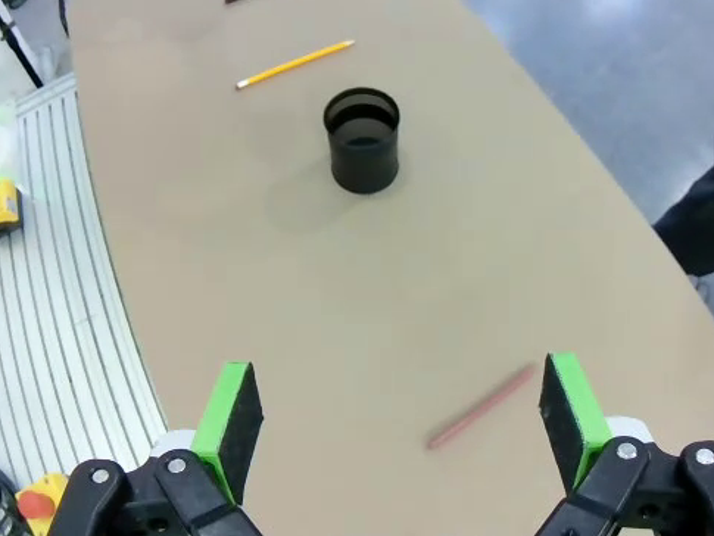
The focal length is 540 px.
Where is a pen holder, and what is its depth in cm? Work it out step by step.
Pixel: (359, 118)
Edge pixels: (362, 87), (362, 193)
Size in the image = 193 - 87 = 106 px
Actual size ≈ 12.2 cm
Distance from the camera = focal length · actual size / size in the image = 540 · 12.2 / 106 = 62.2 cm
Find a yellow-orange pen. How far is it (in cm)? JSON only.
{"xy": [343, 44], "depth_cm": 74.2}
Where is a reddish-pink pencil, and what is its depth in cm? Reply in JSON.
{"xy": [524, 374], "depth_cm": 53.3}
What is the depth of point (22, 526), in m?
0.53
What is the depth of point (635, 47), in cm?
207.5
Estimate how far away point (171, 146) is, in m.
0.67
